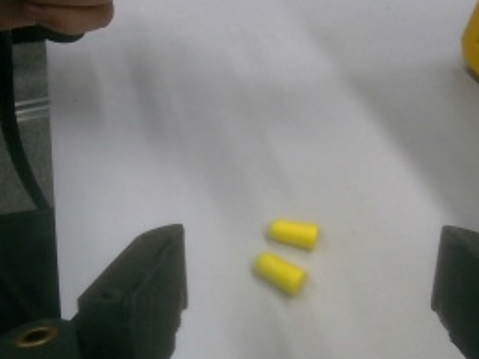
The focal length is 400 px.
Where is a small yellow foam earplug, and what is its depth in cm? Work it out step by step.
Pixel: (274, 269)
Edge pixels: (258, 259), (302, 286)
Size in the image = √((302 − 258)² + (286 − 259)²) = 52 px
True size ≈ 2.4 cm
Depth = focal length × true size / size in the image = 400 × 2.4 / 52 = 18.5 cm
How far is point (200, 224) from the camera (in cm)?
20.8
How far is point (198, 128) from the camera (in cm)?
24.9
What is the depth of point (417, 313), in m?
0.18
